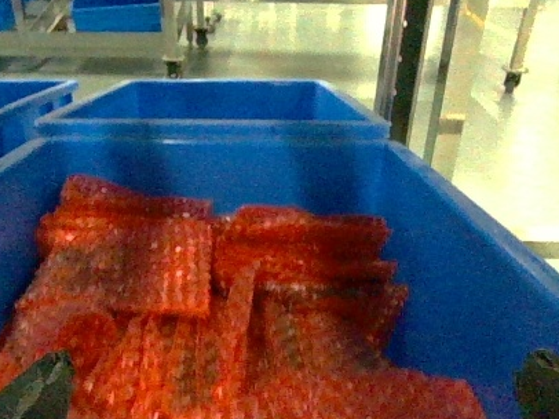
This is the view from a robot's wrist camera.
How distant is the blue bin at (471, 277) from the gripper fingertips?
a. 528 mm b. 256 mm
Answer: b
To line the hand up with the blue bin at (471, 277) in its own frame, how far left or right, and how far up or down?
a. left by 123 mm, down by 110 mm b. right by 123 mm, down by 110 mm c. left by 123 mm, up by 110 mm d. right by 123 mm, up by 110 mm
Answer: b
